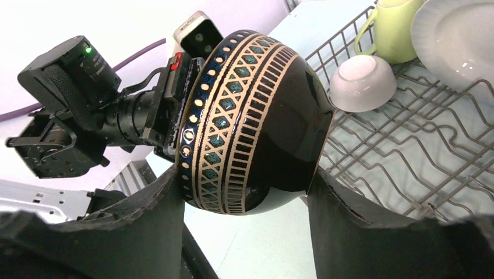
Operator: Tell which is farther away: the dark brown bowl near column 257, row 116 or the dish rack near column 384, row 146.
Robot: the dish rack
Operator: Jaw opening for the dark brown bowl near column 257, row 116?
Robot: 6.8 centimeters
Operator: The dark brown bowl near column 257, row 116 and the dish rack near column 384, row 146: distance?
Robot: 33.9 centimeters
